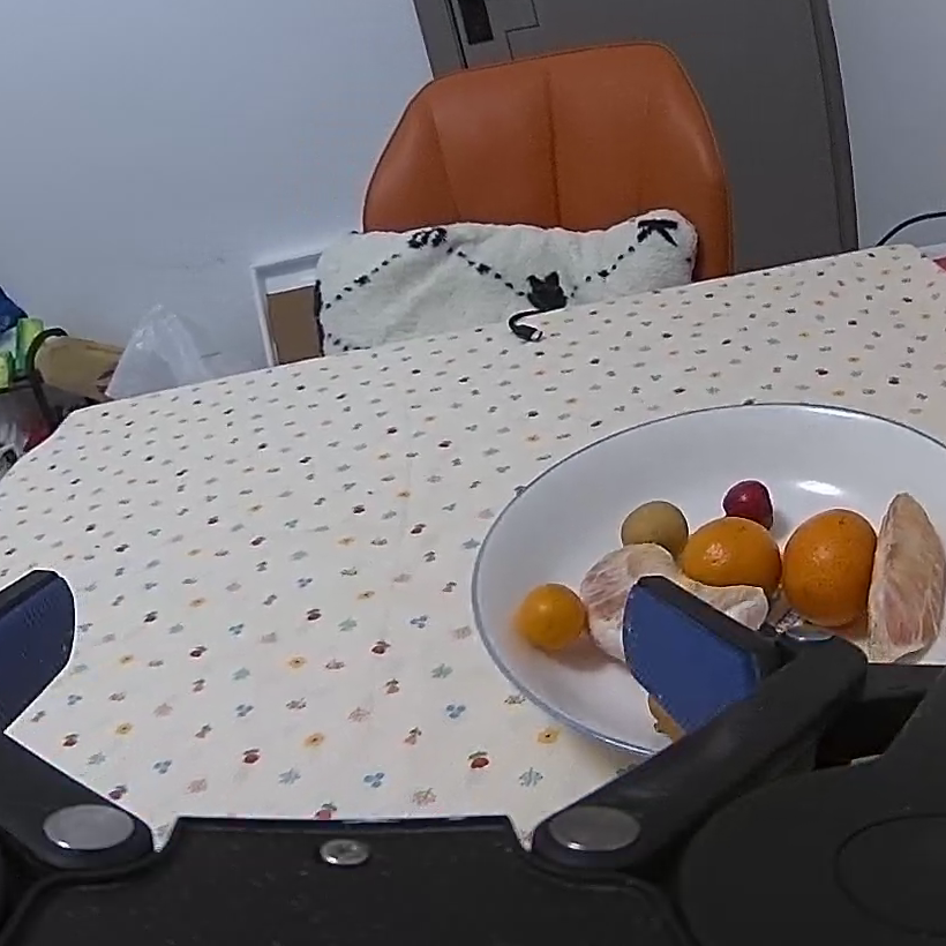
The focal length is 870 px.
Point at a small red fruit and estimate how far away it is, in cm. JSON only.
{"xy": [748, 503], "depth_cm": 31.7}
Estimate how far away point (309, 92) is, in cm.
174.7
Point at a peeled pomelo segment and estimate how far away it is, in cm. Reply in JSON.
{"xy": [909, 576], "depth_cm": 23.8}
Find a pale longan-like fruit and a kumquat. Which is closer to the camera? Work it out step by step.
Pale longan-like fruit: pixel (655, 526), depth ≈ 32.1 cm
Kumquat: pixel (552, 613), depth ≈ 28.5 cm
Compare the depths: 28.5 < 32.1
Closer: kumquat
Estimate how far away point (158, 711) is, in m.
0.340
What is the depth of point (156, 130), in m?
1.820
